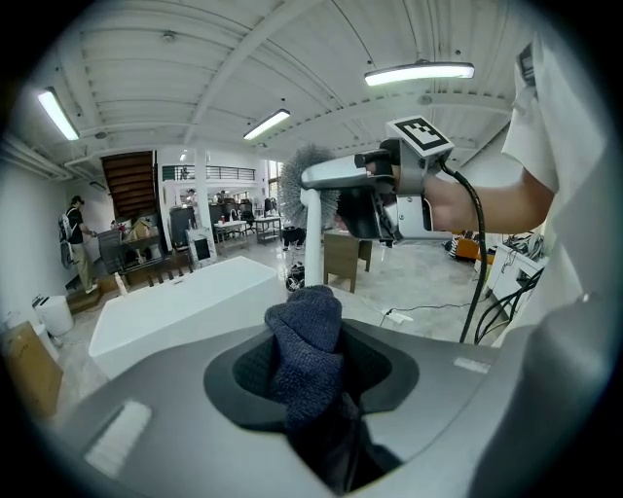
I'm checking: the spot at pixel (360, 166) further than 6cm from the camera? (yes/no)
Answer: yes
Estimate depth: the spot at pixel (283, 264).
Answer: 287.0cm
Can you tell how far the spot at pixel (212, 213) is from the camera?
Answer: 323.6cm
